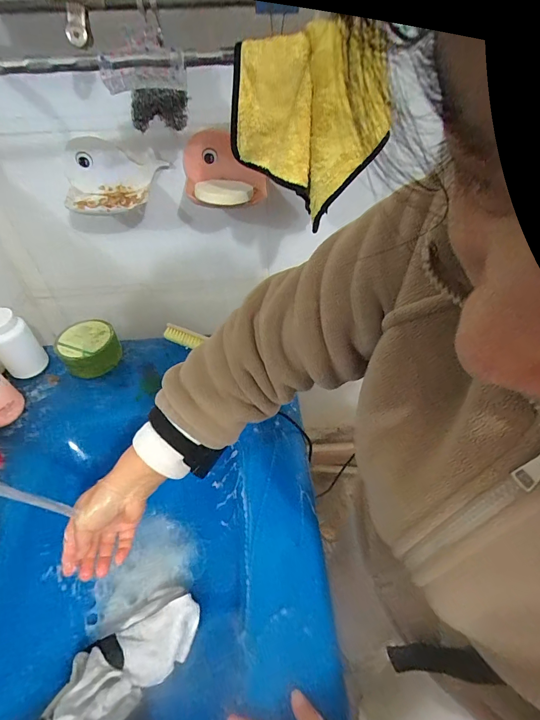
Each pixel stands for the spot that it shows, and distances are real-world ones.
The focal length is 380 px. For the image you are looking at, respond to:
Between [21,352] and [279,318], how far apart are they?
0.497 metres

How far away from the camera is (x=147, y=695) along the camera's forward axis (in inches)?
17.60

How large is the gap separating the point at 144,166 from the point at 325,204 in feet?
0.980

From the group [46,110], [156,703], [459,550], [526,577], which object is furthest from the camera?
[46,110]

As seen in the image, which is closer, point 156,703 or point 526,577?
point 526,577

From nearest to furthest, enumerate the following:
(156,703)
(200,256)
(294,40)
(294,40)
(156,703)
(200,256)

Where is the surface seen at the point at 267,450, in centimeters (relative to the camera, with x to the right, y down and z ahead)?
(-0.3, 13.7, 56.9)

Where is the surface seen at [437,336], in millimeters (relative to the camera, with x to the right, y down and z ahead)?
(101, -14, 227)

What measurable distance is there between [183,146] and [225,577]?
2.103 ft

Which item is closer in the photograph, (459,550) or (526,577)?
(526,577)

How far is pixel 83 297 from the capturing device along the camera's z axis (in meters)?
0.744

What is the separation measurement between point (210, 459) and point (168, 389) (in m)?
0.129

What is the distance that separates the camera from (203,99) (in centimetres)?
49.1

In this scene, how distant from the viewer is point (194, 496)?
0.618 meters

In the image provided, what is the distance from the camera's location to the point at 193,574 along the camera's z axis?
0.560 metres

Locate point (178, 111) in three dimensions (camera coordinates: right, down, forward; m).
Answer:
(-0.115, -0.313, 0.473)

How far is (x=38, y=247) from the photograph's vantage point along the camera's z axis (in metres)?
0.652

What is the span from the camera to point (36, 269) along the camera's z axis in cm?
67.6

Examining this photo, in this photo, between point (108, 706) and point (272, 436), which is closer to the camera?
point (108, 706)

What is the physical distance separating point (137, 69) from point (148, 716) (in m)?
0.700

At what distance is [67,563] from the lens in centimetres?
44.0

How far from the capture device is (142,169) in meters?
0.578

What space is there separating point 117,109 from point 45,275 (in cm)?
33.6
